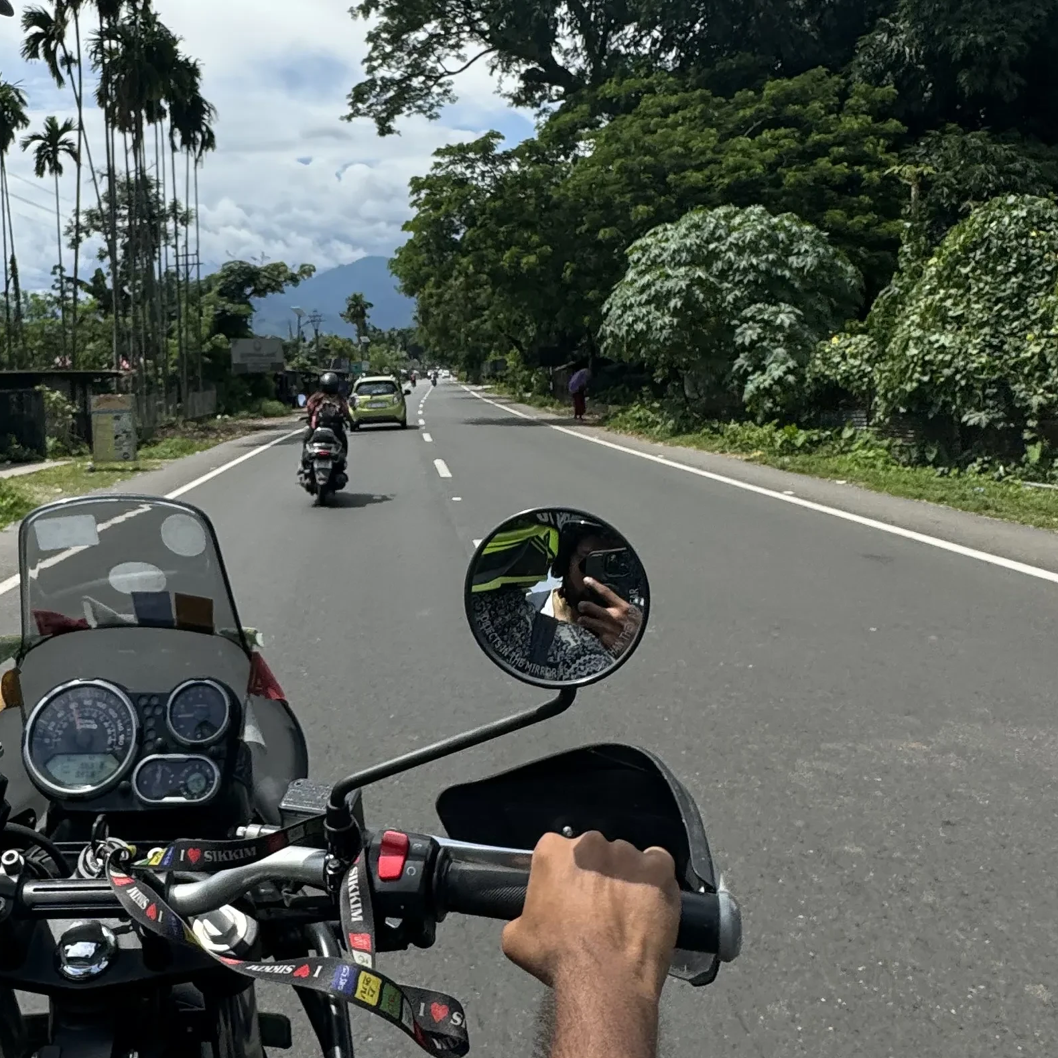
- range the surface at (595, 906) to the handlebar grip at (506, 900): 8.1 cm
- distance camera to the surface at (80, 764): 105.0 cm
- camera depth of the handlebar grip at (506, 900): 80.5 cm
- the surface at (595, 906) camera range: 73.2 cm
